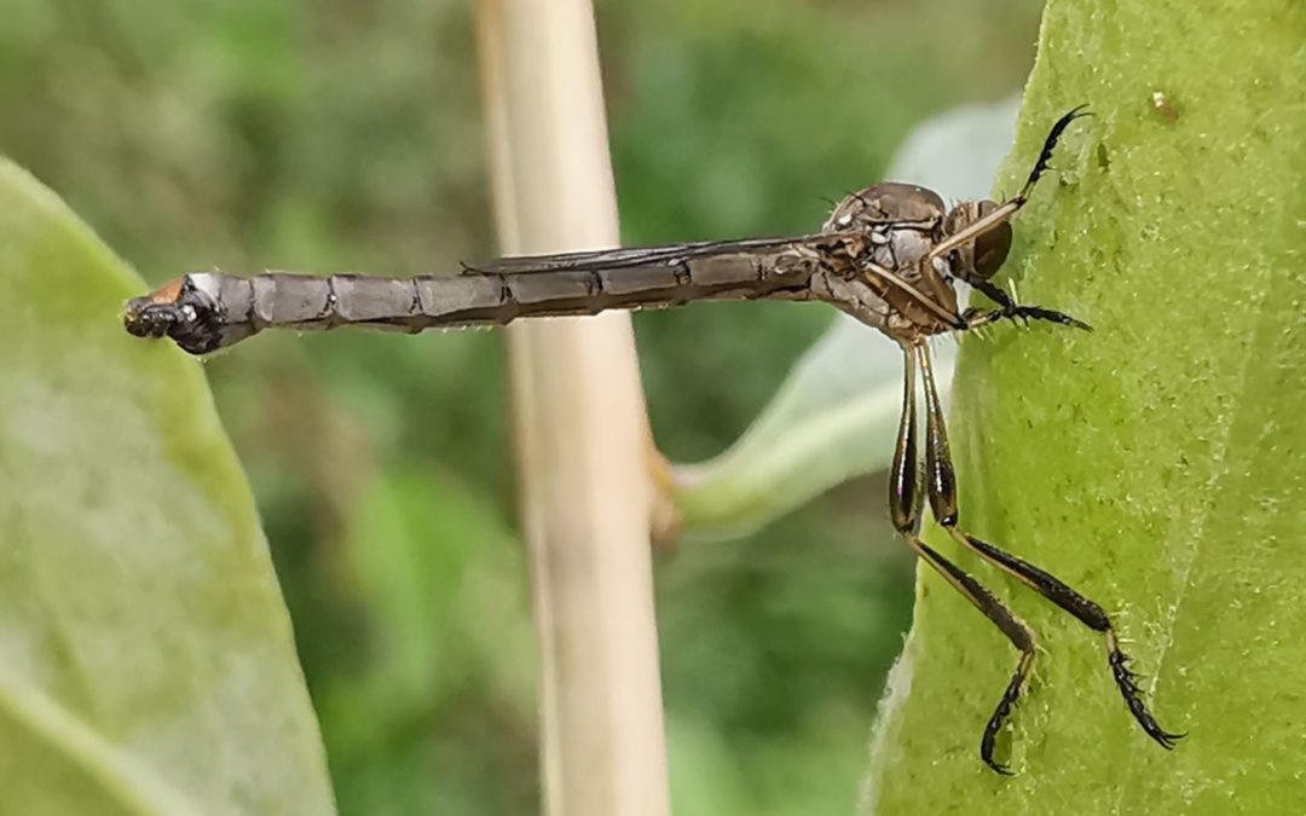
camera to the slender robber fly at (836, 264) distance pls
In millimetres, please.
40
